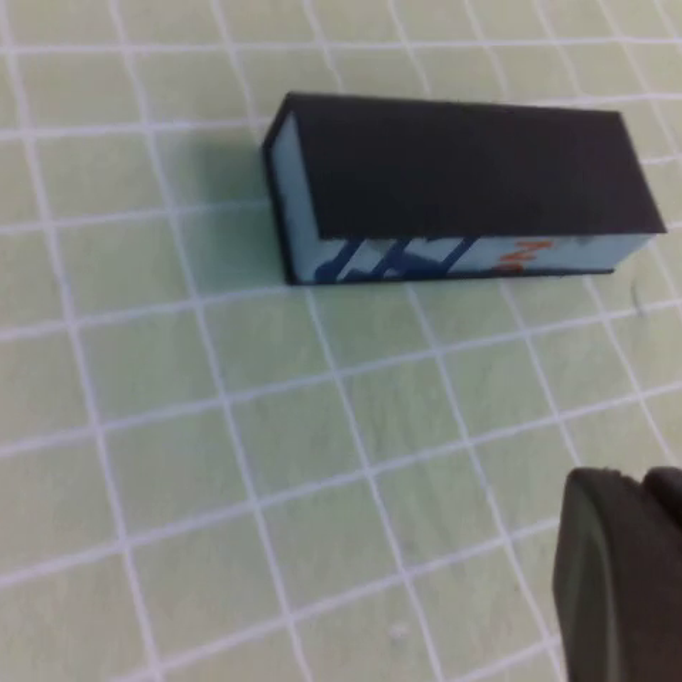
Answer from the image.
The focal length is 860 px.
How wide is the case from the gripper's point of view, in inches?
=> 2.8 inches
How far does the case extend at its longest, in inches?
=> 6.6 inches
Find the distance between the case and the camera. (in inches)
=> 13.6 inches
